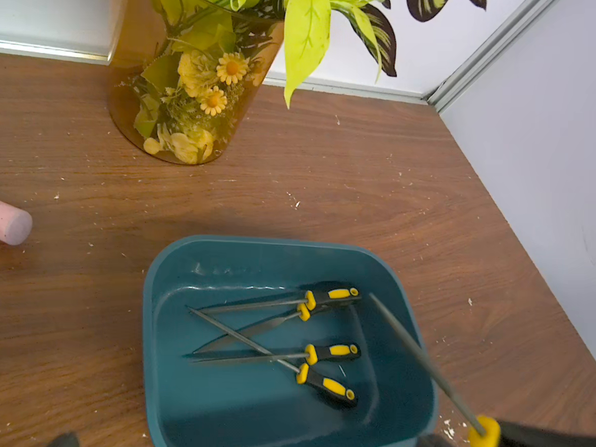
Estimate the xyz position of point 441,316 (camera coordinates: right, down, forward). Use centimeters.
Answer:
(17.9, 11.3, 47.0)

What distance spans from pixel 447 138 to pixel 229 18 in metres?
0.589

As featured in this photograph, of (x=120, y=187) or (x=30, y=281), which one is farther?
(x=120, y=187)

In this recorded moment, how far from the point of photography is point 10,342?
0.213m

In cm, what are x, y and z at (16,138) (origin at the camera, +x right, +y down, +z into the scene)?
(-26.1, -7.4, 28.6)

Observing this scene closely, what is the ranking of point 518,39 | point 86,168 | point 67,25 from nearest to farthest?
point 86,168 → point 67,25 → point 518,39

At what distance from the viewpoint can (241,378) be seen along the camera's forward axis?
286 mm

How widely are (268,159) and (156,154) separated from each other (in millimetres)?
146

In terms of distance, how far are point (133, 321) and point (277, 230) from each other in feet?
0.604

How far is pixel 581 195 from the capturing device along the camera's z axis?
0.640m

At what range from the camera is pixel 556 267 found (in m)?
0.662

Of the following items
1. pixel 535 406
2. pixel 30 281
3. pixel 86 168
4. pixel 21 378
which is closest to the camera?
pixel 21 378

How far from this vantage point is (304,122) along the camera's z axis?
526 mm

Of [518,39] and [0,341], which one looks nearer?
[0,341]

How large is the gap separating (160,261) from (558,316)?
2.136 feet

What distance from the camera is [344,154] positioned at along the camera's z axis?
0.537 metres

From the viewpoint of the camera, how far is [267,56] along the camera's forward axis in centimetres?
30.2

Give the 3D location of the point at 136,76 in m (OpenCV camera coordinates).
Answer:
(-0.151, -0.127, 0.306)

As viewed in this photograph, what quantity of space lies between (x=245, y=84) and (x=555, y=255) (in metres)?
0.617

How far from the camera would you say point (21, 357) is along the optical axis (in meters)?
0.212

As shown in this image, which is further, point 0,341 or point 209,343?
point 209,343

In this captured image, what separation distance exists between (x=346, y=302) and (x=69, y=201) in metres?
0.281

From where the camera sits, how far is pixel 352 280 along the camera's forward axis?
37.0 cm
